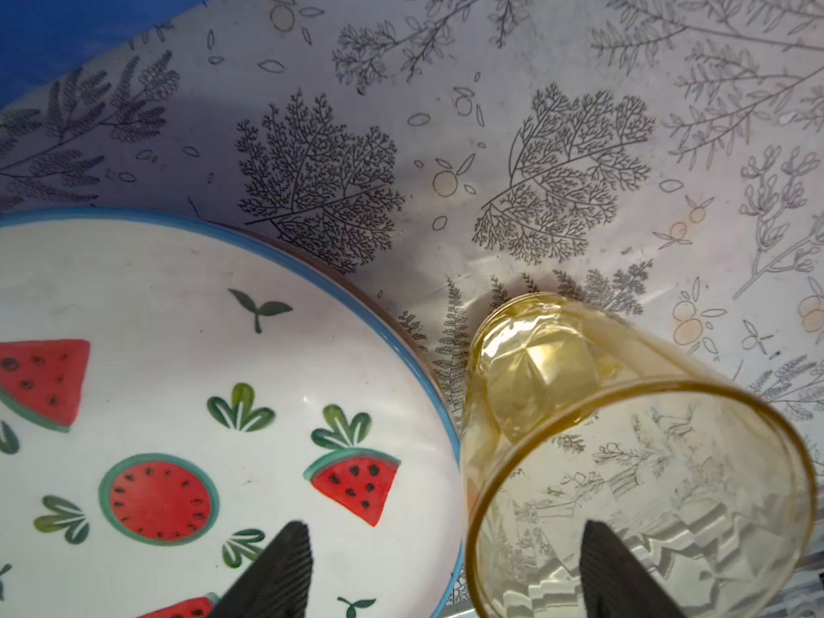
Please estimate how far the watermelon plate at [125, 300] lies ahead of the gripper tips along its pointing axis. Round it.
2 inches
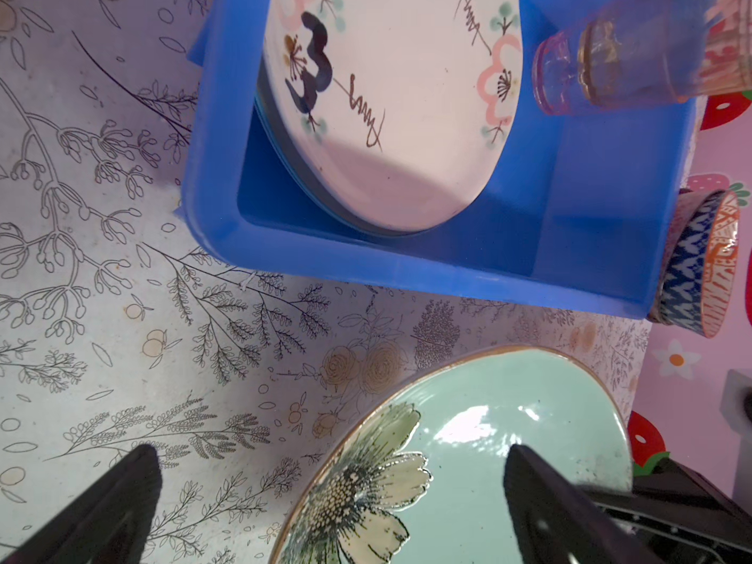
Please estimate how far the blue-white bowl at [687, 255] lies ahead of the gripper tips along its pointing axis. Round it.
7 inches
